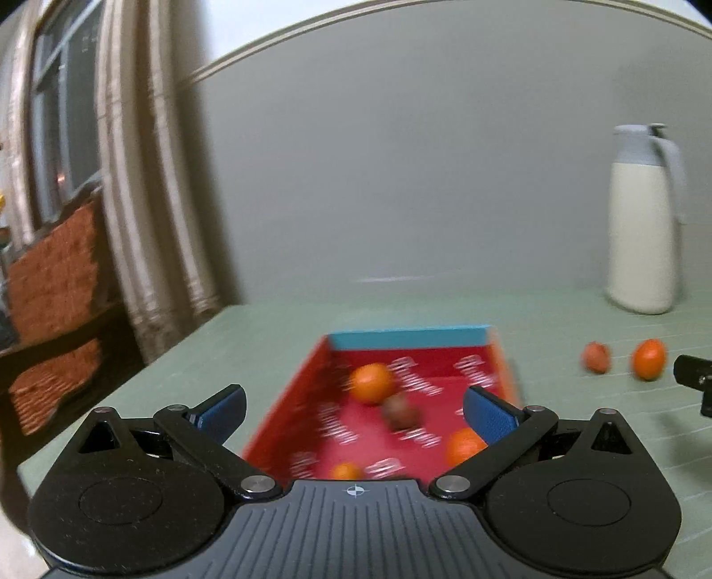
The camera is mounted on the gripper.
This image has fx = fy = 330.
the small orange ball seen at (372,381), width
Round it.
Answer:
4 cm
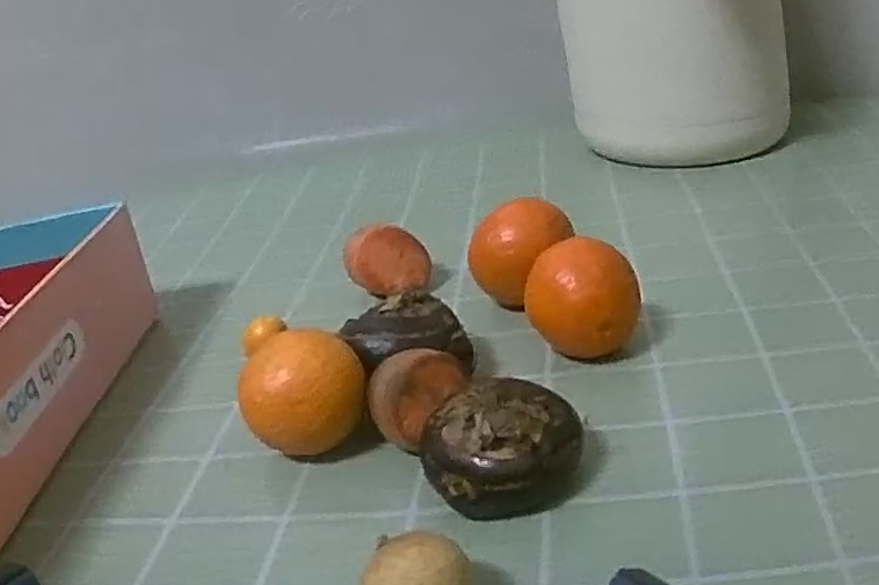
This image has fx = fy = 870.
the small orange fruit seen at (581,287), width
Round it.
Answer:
4 cm
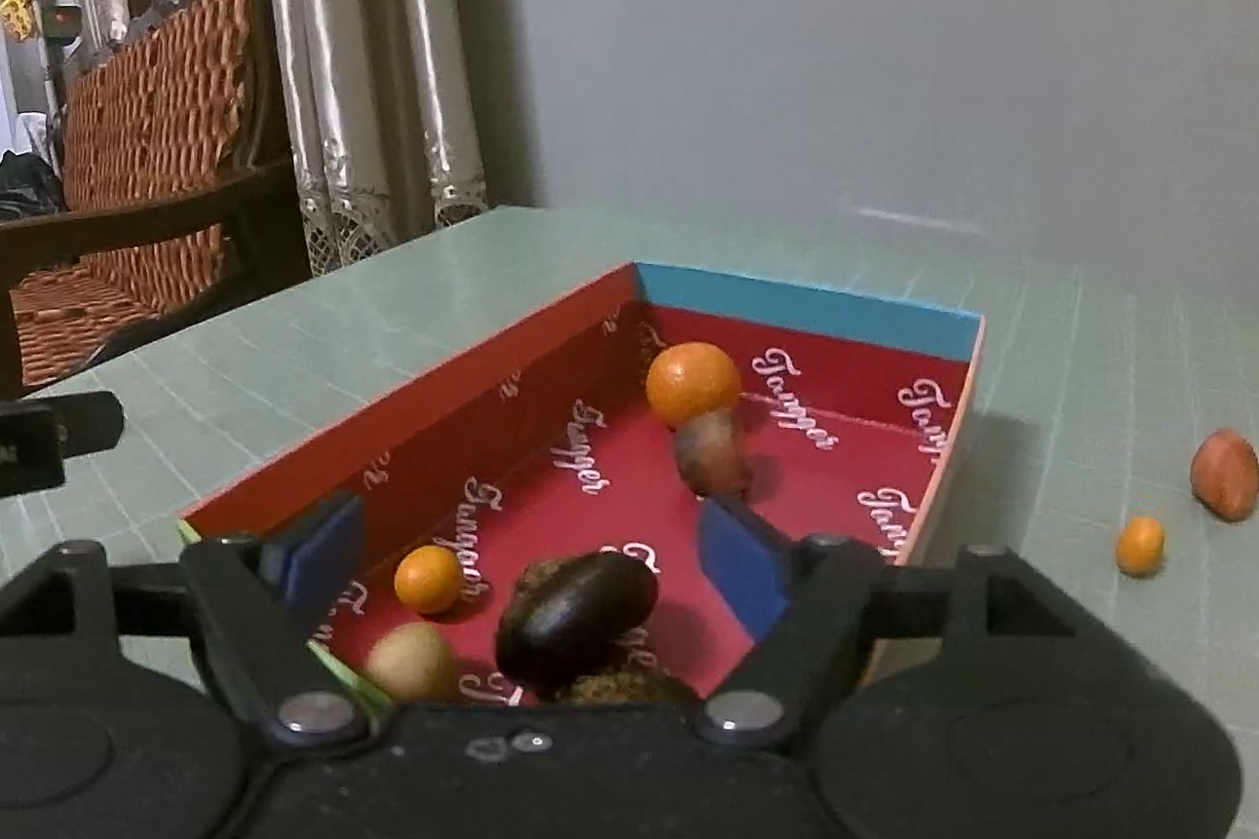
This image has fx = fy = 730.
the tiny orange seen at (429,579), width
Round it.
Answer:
2 cm
